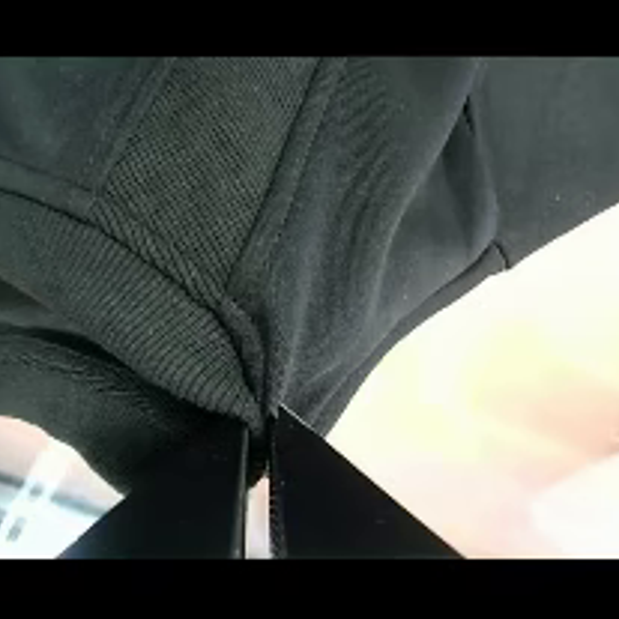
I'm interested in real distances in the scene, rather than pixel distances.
**The spot at x=506, y=393 from the spot at x=527, y=372, distance? Tell me briefly.**
Around 14 mm, point to point.

**What is the direct line distance between the spot at x=548, y=408 and the spot at x=408, y=357? Answer in a sentence.**
I get 78 mm.

**From the camera, how far is the spot at x=527, y=372? Answer in a sentence.**
I'd estimate 339 mm.

**Report the depth value at the spot at x=566, y=456. Tell me briefly.**
About 359 mm.

**From the camera, how far is the spot at x=459, y=339? Tell me briefly.**
Roughly 330 mm from the viewpoint.

**Please compute the straight-line distance between the spot at x=566, y=456 and the spot at x=459, y=339. Tell me briefly.**
~91 mm

**Is the spot at x=506, y=393 less than 200 mm out from the lens? Reply YES or NO.**
NO

